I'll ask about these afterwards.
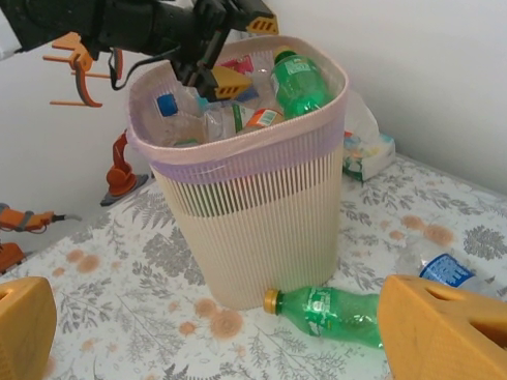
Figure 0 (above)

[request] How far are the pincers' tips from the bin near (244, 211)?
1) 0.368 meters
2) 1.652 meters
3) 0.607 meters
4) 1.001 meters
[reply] 1)
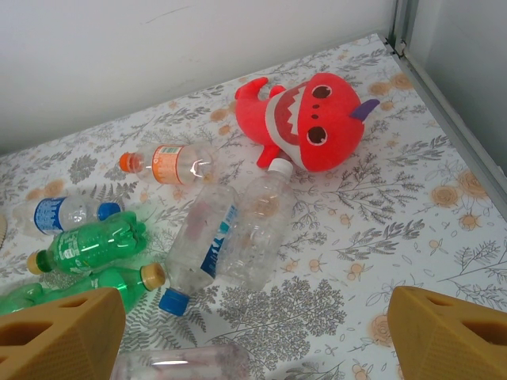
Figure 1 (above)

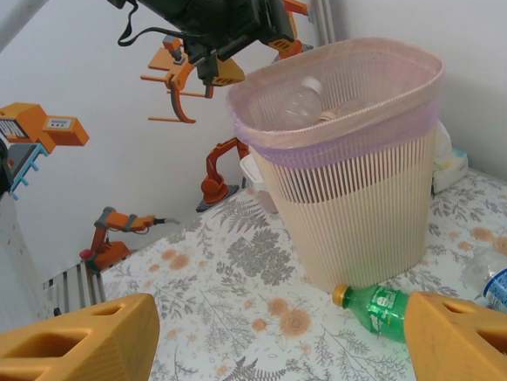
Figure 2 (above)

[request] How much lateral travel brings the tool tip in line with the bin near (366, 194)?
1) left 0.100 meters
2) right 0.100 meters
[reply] 2)
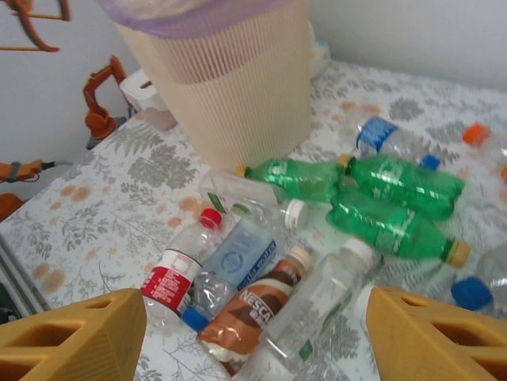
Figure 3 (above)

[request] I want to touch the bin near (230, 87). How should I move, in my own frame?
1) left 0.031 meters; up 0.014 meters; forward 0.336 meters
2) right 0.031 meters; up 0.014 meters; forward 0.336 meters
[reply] 1)
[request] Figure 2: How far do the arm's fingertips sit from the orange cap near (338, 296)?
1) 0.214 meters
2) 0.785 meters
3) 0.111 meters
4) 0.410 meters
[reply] 4)
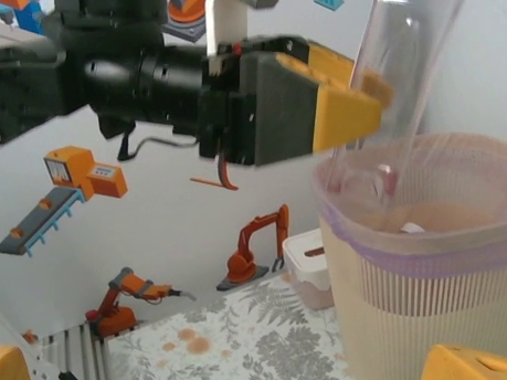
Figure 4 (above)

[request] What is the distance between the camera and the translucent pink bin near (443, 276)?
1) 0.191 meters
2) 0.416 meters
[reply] 2)
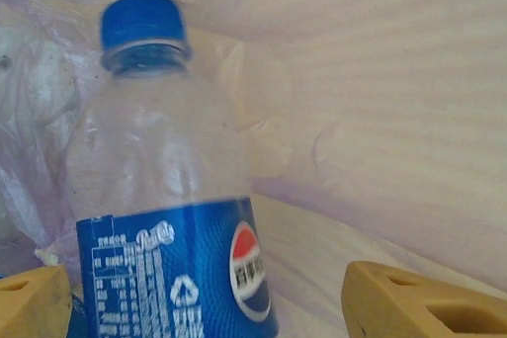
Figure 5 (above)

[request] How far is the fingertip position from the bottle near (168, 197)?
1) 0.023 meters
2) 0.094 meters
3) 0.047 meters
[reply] 1)
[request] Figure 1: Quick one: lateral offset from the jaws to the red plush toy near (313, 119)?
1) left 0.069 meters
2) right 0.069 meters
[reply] 2)
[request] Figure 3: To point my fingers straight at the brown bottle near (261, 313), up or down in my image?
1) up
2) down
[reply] 2)
